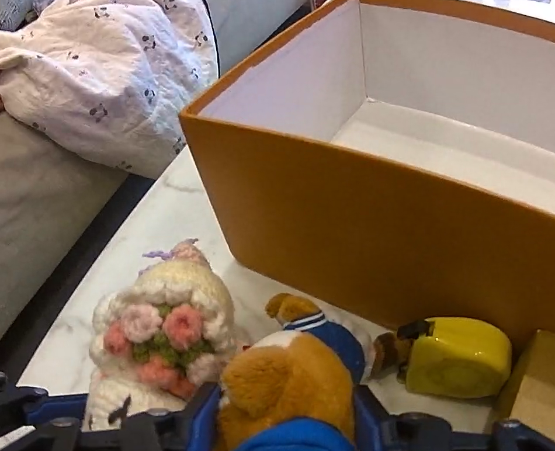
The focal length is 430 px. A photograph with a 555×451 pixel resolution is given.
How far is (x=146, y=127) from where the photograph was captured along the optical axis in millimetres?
747

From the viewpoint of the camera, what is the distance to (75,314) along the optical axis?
29.4 centimetres

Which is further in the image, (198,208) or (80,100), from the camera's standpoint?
(80,100)

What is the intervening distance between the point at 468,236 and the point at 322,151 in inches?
2.57

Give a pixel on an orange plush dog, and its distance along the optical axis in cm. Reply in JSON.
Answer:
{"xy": [288, 382], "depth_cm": 11.5}

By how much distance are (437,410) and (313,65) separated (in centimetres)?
24.0

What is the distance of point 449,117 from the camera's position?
1.162 ft

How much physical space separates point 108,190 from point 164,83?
229 mm

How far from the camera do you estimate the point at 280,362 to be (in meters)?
0.12

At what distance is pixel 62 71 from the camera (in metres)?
0.63

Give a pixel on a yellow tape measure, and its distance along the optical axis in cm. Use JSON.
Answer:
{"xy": [457, 365], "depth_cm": 17.3}

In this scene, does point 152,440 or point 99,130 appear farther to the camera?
point 99,130

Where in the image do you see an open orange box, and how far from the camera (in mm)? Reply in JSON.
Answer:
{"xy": [410, 236], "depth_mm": 175}

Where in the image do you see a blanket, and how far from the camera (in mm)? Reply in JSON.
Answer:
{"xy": [90, 73], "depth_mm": 673}

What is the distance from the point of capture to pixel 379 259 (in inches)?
7.83

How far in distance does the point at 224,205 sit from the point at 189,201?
104 mm

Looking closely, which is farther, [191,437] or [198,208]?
[198,208]

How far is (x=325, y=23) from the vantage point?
0.30 metres

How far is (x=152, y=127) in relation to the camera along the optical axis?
2.474 feet

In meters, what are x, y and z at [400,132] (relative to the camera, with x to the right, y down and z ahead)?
(0.101, -0.080, 0.350)

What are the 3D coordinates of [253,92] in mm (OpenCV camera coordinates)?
(-15, -80, 255)
